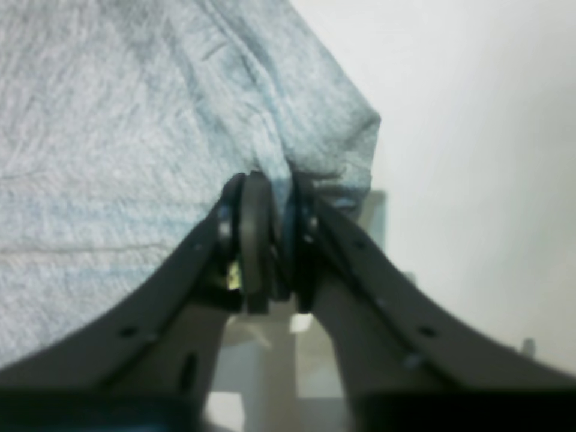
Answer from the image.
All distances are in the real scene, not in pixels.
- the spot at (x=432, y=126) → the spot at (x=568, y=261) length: 2.9 in
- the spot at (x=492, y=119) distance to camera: 4.3 in
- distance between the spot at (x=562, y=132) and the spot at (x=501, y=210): 1.3 in
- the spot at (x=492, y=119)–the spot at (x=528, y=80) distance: 0.7 in
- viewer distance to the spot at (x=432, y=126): 4.3 in
